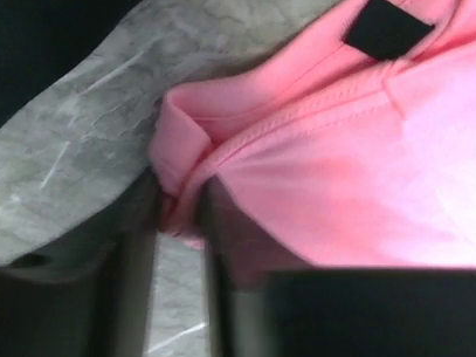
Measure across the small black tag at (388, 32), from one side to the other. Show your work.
True span ~ 1.5 cm
Opposite edges: (374, 58), (401, 10)
Apparent span = sqrt((401 - 374)**2 + (58 - 10)**2) = 55 px
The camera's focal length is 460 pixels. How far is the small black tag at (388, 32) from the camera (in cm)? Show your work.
Distance from the camera = focal length * true span / apparent span = 460 * 1.5 / 55 = 12.5 cm
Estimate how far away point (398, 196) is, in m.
0.165
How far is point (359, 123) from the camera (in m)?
0.146
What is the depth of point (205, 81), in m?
0.136
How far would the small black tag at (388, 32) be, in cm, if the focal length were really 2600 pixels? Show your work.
Distance from the camera = focal length * true span / apparent span = 2600 * 1.5 / 55 = 70.9 cm
